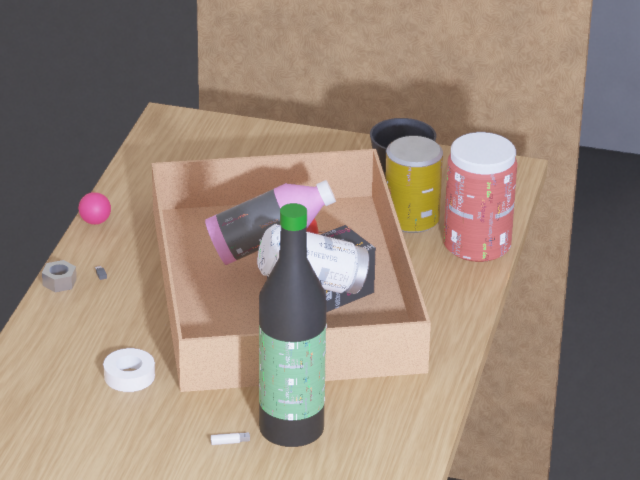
| the bottle at (x=259, y=215) z-depth | 2.77 m |
| Euclidean point (x=520, y=268)–point (x=372, y=185) | 0.61 m |
| spatial distance point (x=229, y=105) to the jar at (x=480, y=197) | 0.79 m |
| viewer distance to the jar at (x=480, y=197) | 2.82 m |
| lens-to-plug at (x=229, y=438) distance | 2.56 m |
| point (x=279, y=298) compared to point (x=229, y=105), nearer | point (x=279, y=298) |
